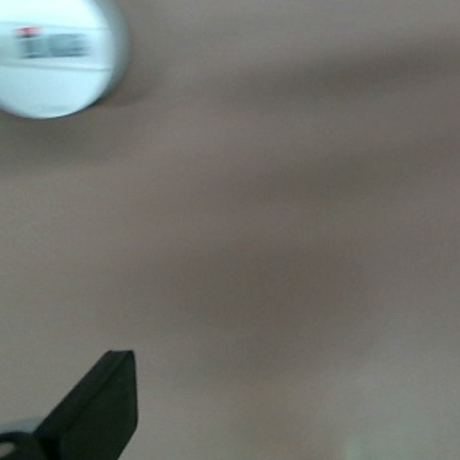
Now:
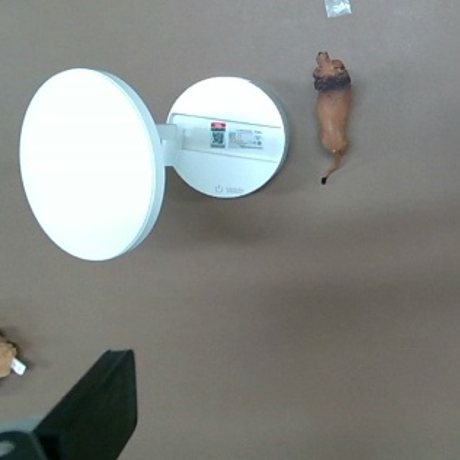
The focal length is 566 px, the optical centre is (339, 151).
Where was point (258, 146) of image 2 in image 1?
[79, 53]
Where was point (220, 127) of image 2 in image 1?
[29, 33]
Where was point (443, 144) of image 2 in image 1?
[308, 34]
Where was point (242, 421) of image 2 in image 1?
[128, 343]
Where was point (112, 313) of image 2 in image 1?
out of view
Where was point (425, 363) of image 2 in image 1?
[313, 273]
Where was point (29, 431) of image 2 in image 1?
on the gripper
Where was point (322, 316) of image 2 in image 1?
[195, 235]
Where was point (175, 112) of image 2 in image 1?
out of view
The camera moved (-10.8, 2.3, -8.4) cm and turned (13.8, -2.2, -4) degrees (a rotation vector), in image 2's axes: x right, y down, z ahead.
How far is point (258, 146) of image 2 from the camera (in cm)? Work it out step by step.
Same point in image 1: (79, 53)
Lens distortion: small
Without the rotation = (79, 53) rotated by (-13.8, 2.2, 4) degrees = (111, 174)
Parallax in x = 111 - 258 = -147 px
Pixels from centre = 111 - 339 = -228 px
Depth = (focal length · move right - pixels from centre · move ahead) / parallax = (566 · (-10.8) - (-228) · (-8.4)) / (-147) = (-6112.8 - 1915.2) / (-147) = -8028 / (-147) = 54.6 cm
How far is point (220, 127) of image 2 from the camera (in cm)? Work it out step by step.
Same point in image 1: (29, 33)
Lens distortion: small
Without the rotation = (29, 33) rotated by (-13.8, 2.2, 4) degrees = (68, 152)
Parallax in x = 68 - 220 = -152 px
Pixels from centre = 68 - 339 = -271 px
Depth = (focal length · move right - pixels from centre · move ahead) / parallax = (566 · (-10.8) - (-271) · (-8.4)) / (-152) = (-6112.8 - 2276.4) / (-152) = -8389.2 / (-152) = 55.2 cm
